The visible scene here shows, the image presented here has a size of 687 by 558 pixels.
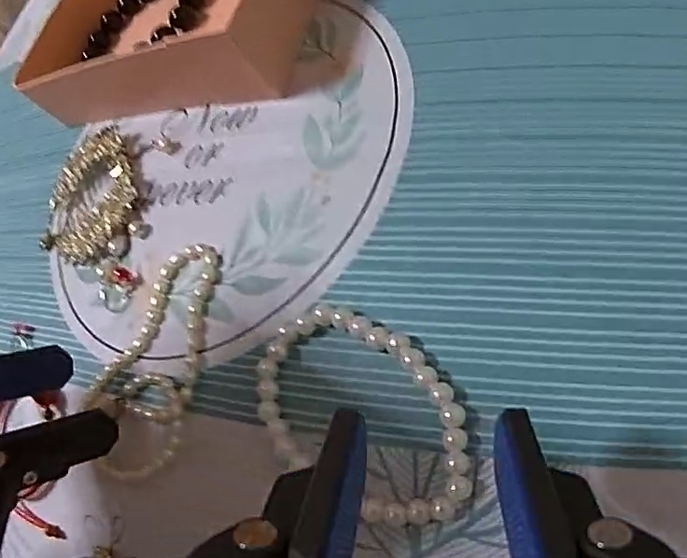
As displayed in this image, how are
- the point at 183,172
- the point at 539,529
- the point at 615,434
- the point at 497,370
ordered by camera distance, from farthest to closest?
the point at 183,172 > the point at 497,370 > the point at 615,434 > the point at 539,529

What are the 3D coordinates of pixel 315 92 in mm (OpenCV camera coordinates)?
(-14, -81, 240)

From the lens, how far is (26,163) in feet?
1.074

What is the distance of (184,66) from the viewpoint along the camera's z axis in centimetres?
23.5

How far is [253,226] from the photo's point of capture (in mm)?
227

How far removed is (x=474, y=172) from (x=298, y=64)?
107mm

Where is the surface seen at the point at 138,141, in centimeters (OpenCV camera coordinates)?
(-10.8, -7.0, 27.9)

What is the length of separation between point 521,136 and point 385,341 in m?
0.087

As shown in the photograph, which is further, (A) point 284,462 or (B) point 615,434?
(A) point 284,462

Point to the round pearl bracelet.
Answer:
[371, 410]

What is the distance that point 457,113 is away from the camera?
207 millimetres

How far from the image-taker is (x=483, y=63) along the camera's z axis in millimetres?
211

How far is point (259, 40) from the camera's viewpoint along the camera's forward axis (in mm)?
224

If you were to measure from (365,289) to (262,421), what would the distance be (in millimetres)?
58

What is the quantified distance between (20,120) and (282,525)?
0.385 metres

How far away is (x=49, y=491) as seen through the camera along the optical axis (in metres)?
0.229

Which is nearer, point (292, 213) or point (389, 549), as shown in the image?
point (389, 549)

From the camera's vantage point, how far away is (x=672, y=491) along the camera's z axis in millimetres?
135
